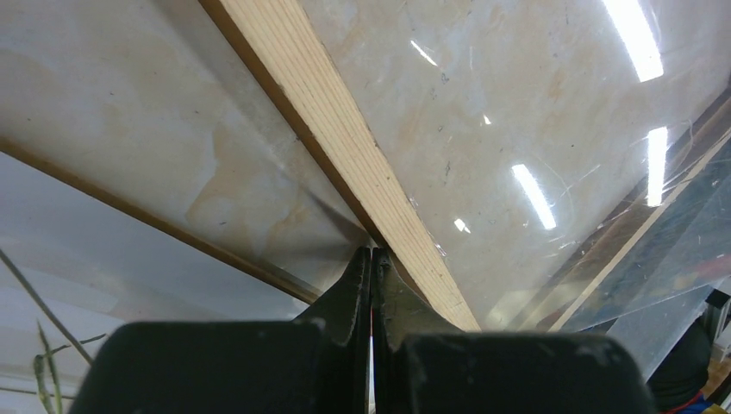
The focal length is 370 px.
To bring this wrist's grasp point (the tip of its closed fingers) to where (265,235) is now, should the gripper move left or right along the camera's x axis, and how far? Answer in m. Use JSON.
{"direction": "left", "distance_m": 0.034}

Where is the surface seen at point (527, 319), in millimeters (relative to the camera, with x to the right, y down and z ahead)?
(113, 82, 269)

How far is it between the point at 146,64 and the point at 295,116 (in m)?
0.036

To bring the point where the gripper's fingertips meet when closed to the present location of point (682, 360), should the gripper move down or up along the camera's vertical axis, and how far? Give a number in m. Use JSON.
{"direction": "down", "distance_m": 0.313}

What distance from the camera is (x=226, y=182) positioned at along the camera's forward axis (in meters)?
0.105

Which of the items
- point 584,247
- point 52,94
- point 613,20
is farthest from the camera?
point 584,247

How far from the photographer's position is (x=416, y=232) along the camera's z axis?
0.144m

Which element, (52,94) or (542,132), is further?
(542,132)

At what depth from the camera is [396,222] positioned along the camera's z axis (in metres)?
0.135

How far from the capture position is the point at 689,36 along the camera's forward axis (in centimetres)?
23.5

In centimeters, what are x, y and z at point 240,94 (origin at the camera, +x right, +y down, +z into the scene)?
(-3.5, -2.9, 9.7)

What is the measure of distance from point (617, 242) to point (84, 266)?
0.328m

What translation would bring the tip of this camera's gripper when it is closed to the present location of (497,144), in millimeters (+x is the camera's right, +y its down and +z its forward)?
(58, -48, 22)

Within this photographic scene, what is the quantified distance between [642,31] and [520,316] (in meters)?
0.189

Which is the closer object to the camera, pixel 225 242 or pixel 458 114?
pixel 225 242

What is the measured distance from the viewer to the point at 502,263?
0.715 ft

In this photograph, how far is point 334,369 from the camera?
4.7 centimetres

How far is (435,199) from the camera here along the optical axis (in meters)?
0.162

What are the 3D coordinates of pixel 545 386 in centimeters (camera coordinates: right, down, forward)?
(1.4, 1.5, 3.0)

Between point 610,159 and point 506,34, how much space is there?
0.146 m

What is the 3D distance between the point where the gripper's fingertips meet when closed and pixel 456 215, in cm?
5.0

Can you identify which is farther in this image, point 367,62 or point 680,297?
point 680,297

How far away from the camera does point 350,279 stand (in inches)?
4.19

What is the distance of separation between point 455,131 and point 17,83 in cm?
13.1

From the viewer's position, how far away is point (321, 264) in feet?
0.454

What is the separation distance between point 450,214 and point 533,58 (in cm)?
7.7

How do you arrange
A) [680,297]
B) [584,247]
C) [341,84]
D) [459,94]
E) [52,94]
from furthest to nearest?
[680,297], [584,247], [459,94], [341,84], [52,94]
